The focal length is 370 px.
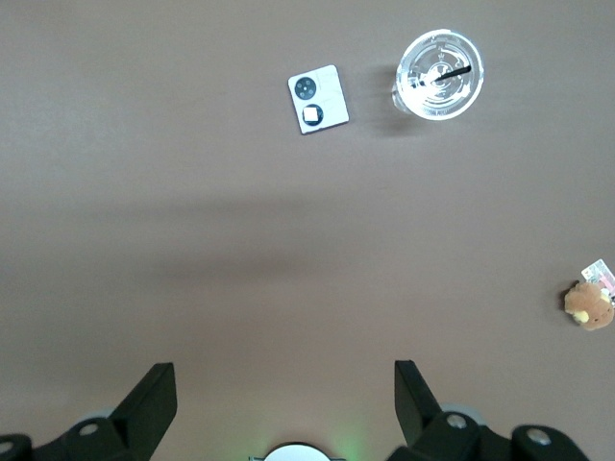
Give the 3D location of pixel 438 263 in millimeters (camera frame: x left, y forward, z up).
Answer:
(-213, 613, -52)

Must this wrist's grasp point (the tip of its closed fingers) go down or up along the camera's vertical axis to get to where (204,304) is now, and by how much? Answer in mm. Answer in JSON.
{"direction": "down", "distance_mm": 68}

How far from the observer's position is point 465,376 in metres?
0.658

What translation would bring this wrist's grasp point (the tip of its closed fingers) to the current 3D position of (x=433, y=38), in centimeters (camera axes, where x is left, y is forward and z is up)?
(-14.8, 24.6, 27.4)

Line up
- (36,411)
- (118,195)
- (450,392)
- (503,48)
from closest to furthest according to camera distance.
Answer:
(503,48)
(118,195)
(450,392)
(36,411)

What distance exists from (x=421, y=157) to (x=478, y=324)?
0.302 metres

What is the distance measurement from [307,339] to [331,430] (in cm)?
19.5

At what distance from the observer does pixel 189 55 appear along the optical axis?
557 millimetres

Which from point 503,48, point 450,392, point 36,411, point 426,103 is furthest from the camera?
point 36,411

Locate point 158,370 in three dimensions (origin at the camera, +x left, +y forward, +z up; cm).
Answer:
(5.7, 13.9, -5.2)

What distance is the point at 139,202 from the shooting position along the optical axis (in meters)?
0.612

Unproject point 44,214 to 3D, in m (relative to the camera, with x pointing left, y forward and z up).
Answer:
(0.448, 0.623, 0.029)

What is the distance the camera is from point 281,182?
23.41 inches

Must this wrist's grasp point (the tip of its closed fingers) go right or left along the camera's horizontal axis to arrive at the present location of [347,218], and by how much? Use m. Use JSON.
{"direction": "right", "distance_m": 0.071}

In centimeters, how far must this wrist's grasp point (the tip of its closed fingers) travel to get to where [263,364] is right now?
54.3

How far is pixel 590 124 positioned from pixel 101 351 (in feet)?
2.958

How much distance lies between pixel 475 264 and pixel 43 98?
0.741 m

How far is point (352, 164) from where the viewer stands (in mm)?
583

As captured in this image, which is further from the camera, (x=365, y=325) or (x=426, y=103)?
(x=365, y=325)

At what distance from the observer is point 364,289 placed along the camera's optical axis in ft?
2.065

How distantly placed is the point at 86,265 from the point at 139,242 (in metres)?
0.108

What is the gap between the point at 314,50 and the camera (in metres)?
0.548

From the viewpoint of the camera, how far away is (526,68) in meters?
0.539

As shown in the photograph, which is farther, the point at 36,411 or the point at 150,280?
the point at 36,411

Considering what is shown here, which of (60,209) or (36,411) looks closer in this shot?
(60,209)

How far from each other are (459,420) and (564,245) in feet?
2.029

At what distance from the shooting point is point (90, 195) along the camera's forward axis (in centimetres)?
61.2
